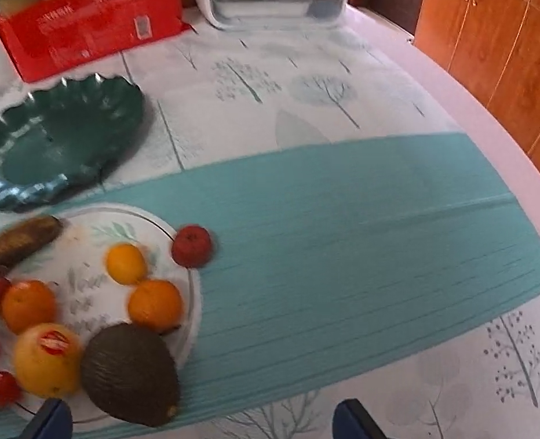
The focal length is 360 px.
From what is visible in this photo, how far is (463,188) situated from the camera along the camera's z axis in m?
0.364

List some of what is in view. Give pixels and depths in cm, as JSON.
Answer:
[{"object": "dark avocado", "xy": [131, 374], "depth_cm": 17.5}, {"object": "round white placemat", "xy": [142, 224], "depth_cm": 29.9}, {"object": "empty dark green plate", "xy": [56, 142], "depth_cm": 35.8}, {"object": "yellow stickered fruit", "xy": [47, 360], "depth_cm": 17.3}]

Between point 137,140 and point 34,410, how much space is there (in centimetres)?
29.2

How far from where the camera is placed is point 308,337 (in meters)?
0.248

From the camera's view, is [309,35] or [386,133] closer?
[386,133]

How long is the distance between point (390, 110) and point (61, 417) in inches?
18.38

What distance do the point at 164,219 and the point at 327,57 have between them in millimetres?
379

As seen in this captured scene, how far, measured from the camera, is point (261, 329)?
249mm

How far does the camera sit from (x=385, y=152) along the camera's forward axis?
38.2cm

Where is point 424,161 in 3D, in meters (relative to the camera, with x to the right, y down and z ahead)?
(0.179, -0.074, 0.381)

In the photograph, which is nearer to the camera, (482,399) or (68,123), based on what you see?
(482,399)

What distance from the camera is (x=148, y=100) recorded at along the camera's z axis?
0.418m

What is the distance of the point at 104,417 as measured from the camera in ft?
0.646

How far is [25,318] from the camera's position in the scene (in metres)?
0.207

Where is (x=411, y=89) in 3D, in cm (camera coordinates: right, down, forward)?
(21.7, -20.4, 48.2)

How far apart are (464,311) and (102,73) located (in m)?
0.550

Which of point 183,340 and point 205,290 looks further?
point 205,290

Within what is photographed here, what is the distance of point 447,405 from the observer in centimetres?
22.2
